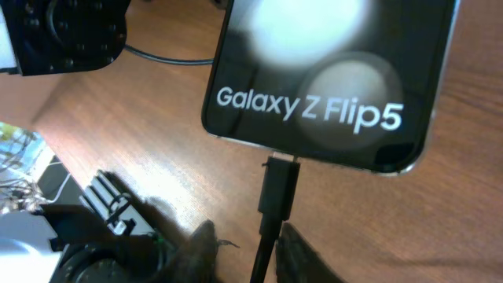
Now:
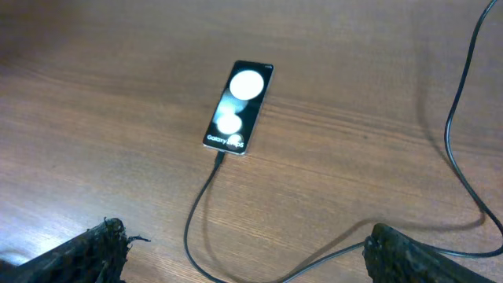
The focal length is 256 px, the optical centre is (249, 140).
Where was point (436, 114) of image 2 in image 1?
out of view
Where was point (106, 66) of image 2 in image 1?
hidden
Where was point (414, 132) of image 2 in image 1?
out of view
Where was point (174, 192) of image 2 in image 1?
[342, 195]
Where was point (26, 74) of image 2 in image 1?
[183, 18]
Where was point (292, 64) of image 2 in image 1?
out of view
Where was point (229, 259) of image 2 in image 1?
out of view
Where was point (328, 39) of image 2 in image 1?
out of view
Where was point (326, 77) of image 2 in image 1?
out of view
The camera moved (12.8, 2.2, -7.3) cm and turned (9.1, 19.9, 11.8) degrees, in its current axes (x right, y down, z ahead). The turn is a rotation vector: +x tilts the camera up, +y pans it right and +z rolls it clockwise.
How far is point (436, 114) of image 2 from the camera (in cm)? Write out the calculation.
Match in image 1: out of view, so can't triangulate
Depth ≈ 35.4 cm
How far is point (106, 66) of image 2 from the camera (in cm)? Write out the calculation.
Match in image 1: hidden, so can't triangulate
Depth ≈ 51.1 cm
